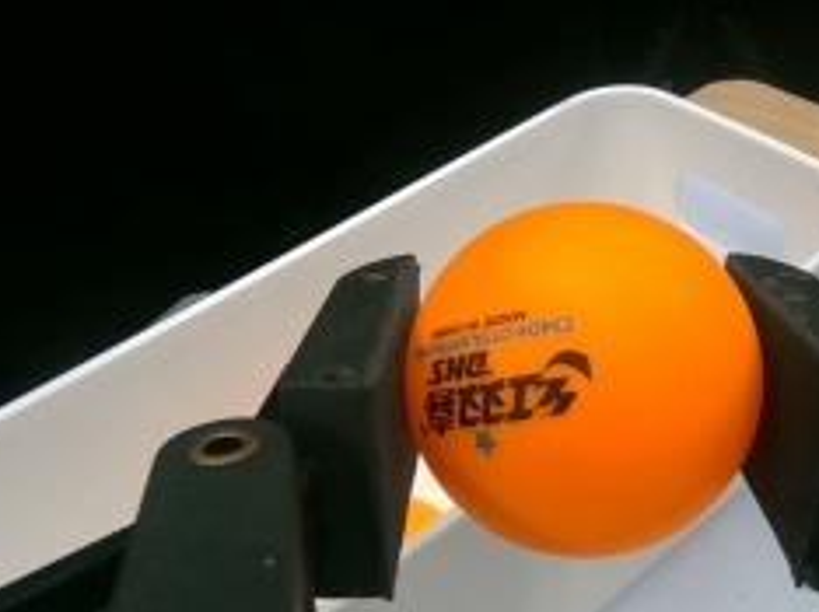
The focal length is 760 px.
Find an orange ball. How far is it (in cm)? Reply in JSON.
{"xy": [586, 361], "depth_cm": 7.8}
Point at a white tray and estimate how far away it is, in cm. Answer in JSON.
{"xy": [8, 494], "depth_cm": 18.3}
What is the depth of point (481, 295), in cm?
8.4
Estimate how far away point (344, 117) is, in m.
0.998
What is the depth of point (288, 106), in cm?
92.9
